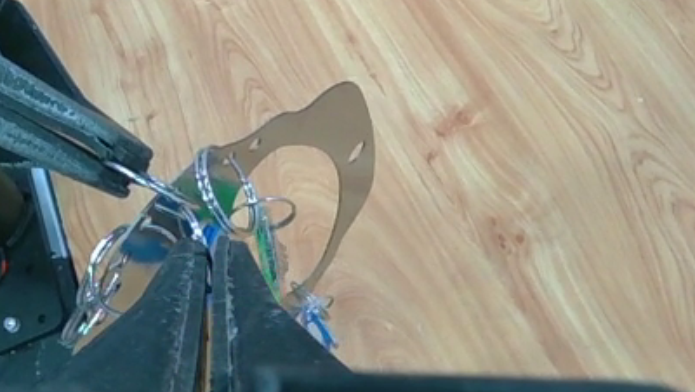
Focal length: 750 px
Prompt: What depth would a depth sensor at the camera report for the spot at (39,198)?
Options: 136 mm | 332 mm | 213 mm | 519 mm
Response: 519 mm

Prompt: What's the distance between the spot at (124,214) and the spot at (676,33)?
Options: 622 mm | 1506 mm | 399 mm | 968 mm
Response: 399 mm

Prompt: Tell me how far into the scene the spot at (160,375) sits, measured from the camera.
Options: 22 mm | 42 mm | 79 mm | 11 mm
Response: 79 mm

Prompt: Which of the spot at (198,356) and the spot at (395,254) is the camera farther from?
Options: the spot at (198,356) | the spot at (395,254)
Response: the spot at (395,254)

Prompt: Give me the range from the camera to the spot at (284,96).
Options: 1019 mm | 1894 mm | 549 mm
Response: 549 mm

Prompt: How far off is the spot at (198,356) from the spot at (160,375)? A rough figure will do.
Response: 9 mm

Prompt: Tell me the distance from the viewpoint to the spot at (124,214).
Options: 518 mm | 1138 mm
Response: 518 mm

